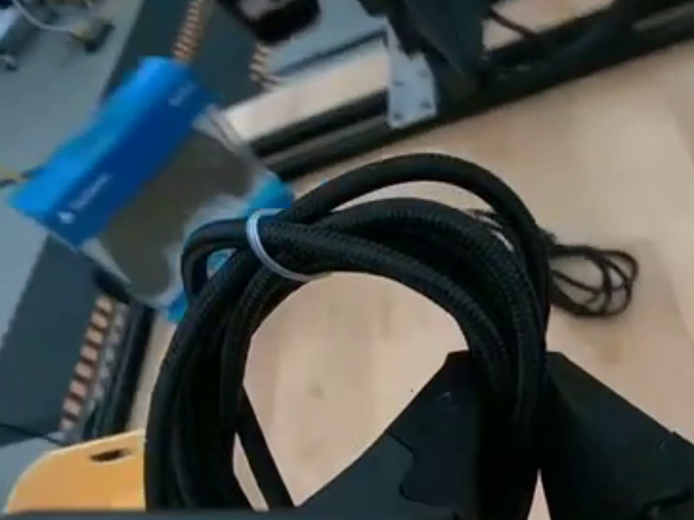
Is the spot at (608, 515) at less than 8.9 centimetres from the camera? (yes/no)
Yes
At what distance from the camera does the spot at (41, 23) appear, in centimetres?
394.6 centimetres
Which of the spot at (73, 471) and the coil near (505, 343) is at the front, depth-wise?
The coil near (505, 343)
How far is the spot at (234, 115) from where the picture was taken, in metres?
0.821 metres
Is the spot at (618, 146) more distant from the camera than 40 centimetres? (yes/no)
Yes
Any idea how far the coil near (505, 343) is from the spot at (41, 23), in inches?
175.4 inches
